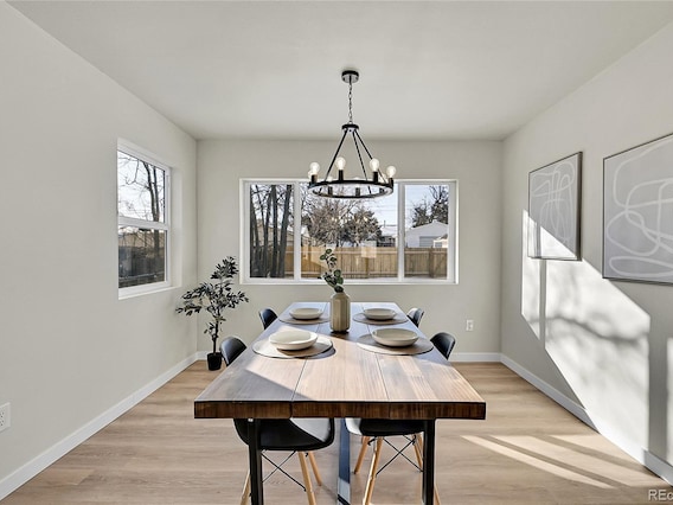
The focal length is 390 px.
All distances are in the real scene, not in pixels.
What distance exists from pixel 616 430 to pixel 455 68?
2.64 metres

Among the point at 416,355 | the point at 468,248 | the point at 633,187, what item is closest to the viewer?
the point at 416,355

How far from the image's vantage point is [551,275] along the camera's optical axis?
3.38 m

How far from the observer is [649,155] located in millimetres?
2241

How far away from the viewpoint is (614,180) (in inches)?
100

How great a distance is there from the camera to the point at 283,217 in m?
4.68

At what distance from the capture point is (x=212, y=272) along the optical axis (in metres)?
4.56

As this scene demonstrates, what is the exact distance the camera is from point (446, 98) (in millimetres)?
3221

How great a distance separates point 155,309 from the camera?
363 centimetres

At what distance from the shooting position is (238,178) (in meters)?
4.53

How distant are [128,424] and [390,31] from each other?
319 centimetres

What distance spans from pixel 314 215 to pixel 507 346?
2643mm

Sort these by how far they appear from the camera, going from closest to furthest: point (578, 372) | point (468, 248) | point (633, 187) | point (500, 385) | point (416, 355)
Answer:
point (416, 355) → point (633, 187) → point (578, 372) → point (500, 385) → point (468, 248)

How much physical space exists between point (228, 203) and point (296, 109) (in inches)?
60.8

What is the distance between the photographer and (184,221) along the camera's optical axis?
4213 millimetres

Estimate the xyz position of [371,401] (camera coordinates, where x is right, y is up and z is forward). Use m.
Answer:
(0.12, -0.51, 1.35)

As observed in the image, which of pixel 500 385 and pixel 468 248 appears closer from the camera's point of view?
pixel 500 385

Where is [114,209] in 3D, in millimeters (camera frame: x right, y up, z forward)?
(-1675, 327, 3003)

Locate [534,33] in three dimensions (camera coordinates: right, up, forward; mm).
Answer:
(1141, 1255, 2224)

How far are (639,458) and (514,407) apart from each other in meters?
0.92

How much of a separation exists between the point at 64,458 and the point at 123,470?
443 mm

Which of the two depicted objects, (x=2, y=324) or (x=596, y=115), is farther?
(x=596, y=115)

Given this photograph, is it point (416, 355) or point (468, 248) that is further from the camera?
point (468, 248)
